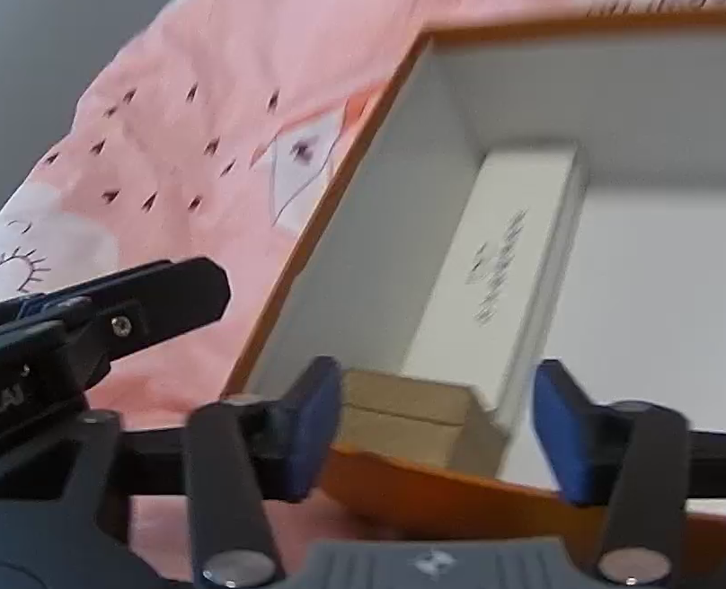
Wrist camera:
> The spot at pixel (368, 208) is how far from the camera?
Options: 0.14 meters | 0.28 meters
0.28 meters
> The spot at pixel (73, 55) is how far from the camera?
Options: 1.28 meters | 2.78 meters | 0.59 meters
1.28 meters
> The spot at pixel (277, 419) is how far from the camera?
Options: 0.05 meters | 0.22 meters | 0.44 meters | 0.11 meters
0.11 meters
> The spot at pixel (630, 522) is how far from the camera?
Options: 0.12 meters | 0.07 meters
0.07 meters
> The spot at pixel (229, 13) is how far from the camera?
Options: 0.26 meters | 0.57 meters | 0.38 meters
0.57 meters
> The spot at pixel (43, 76) is how far from the camera?
Options: 5.00 meters | 2.50 meters | 1.25 meters | 9.99 meters
1.25 meters
> Is the spot at pixel (517, 270) less than 0.8 meters away from where the picture was taken?
Options: Yes | No
Yes
